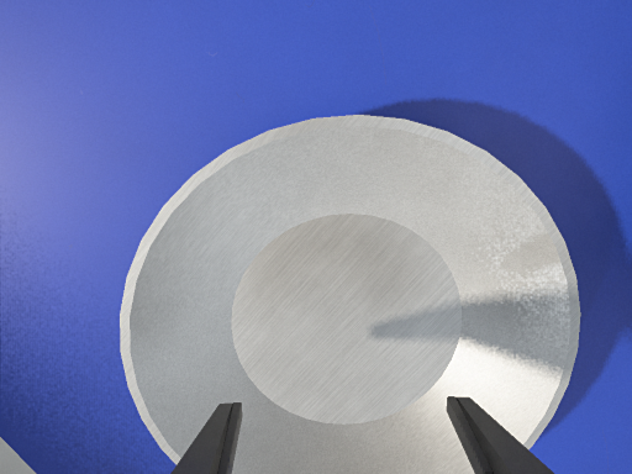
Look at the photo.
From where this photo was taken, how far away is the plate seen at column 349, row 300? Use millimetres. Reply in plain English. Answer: About 167 mm from the camera.
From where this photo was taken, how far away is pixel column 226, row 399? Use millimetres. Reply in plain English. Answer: About 170 mm from the camera.
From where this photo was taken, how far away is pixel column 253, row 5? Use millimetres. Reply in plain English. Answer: About 144 mm from the camera.
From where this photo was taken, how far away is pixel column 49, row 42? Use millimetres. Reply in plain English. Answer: About 146 mm from the camera.
